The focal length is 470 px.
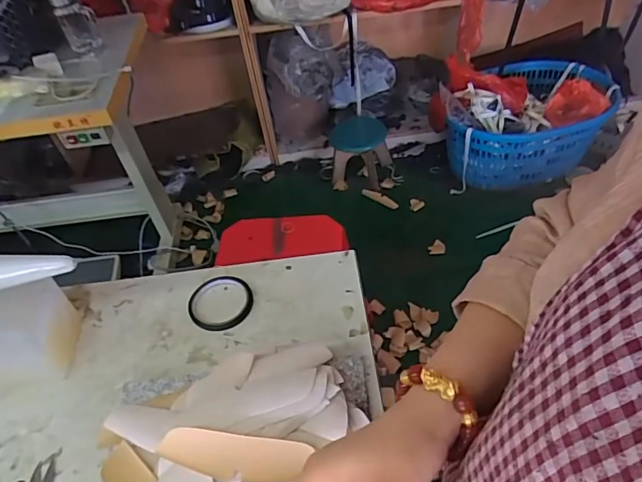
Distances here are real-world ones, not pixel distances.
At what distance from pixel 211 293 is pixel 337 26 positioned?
133.5 centimetres

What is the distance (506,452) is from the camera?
21.7 cm

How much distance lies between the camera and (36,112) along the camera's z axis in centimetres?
113.6

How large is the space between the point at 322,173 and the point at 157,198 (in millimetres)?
656

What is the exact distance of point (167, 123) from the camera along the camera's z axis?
2087 millimetres

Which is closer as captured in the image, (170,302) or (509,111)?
(170,302)

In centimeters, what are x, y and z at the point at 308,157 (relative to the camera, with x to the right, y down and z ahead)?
(-4.9, -34.7, 201.0)

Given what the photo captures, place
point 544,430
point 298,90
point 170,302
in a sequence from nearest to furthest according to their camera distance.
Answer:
point 544,430
point 170,302
point 298,90

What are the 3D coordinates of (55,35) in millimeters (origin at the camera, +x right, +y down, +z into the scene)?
(-655, -507, 1239)

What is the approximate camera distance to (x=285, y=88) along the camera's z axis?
72.11 inches

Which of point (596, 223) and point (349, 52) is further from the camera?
point (349, 52)

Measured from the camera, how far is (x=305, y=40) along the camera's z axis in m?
1.717

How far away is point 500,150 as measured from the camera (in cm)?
165.4

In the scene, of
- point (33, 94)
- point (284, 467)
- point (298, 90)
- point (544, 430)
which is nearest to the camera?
point (544, 430)

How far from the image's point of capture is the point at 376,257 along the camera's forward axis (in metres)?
1.690

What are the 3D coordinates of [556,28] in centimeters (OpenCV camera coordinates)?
(110.3, -98.4, 220.7)

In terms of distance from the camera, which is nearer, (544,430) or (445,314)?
(544,430)

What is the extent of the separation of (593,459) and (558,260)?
0.120 m

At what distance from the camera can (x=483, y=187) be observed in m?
1.798

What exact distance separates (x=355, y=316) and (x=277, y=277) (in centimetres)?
14.0

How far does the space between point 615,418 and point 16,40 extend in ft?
4.679

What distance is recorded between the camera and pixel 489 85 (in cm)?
172.2

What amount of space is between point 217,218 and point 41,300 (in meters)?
1.275
